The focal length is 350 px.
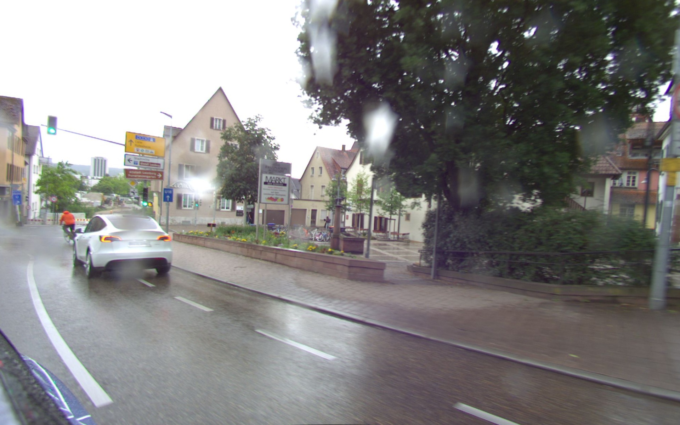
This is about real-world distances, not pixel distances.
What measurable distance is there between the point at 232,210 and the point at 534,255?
1513 inches

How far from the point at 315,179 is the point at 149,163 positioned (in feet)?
106

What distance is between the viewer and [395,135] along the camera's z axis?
10.4 m

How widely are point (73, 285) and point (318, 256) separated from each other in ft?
18.6

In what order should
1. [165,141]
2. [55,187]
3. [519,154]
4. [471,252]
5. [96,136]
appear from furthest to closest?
1. [55,187]
2. [165,141]
3. [96,136]
4. [471,252]
5. [519,154]

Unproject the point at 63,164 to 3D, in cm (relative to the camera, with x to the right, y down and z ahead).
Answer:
(-3144, -523, 4099)

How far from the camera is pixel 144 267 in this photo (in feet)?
27.5

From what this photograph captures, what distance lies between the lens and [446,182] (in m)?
10.1

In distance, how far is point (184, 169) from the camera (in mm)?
39608

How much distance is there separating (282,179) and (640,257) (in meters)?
12.0

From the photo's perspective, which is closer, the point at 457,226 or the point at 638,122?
the point at 638,122

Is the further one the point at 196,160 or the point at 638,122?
the point at 196,160

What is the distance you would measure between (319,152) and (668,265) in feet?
156

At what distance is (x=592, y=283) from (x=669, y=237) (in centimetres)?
177

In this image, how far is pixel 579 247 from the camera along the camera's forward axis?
6.62 meters

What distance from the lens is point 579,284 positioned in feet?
22.6

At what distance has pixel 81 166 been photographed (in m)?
19.3

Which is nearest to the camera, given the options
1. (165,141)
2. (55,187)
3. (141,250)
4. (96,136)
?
(141,250)

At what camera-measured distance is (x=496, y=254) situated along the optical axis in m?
8.73

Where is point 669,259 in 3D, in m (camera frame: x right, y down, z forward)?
(5.43, 0.75, 5.73)

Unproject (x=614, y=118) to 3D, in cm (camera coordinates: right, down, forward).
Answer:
(643, -207, 812)

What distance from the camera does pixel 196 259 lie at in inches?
518

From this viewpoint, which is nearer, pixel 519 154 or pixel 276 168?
pixel 519 154
